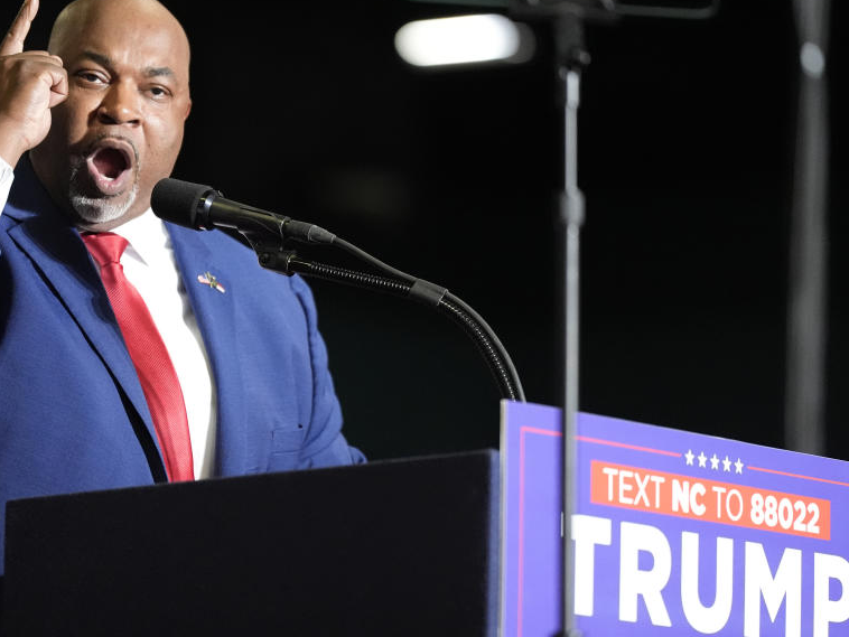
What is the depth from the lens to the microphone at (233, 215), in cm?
573.5
